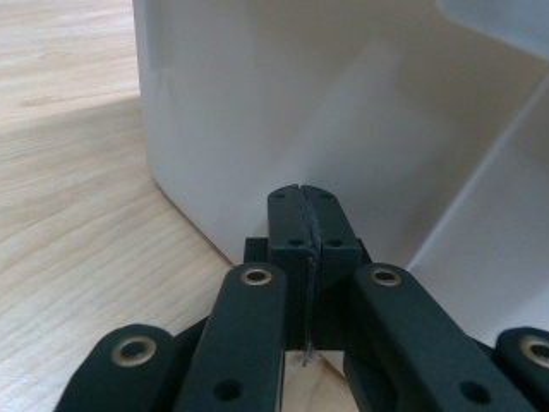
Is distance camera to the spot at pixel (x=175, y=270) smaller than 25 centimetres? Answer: yes
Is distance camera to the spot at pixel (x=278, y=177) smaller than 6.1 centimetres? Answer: no
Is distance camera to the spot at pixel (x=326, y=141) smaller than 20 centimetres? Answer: yes
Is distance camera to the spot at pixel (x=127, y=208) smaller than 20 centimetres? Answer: yes
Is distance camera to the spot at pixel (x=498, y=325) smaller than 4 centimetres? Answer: no
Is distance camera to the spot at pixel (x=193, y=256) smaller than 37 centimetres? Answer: yes
